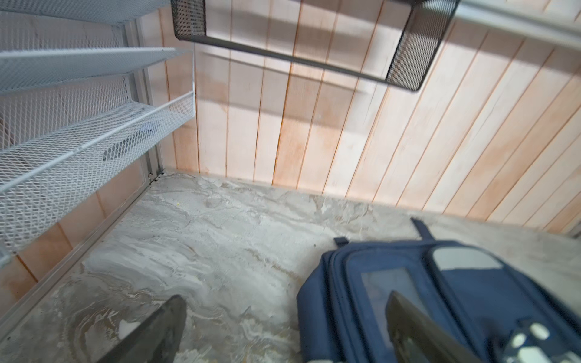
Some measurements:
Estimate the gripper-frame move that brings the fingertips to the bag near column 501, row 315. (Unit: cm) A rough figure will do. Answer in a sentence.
Move the gripper 27 centimetres right, 16 centimetres down and 9 centimetres forward.
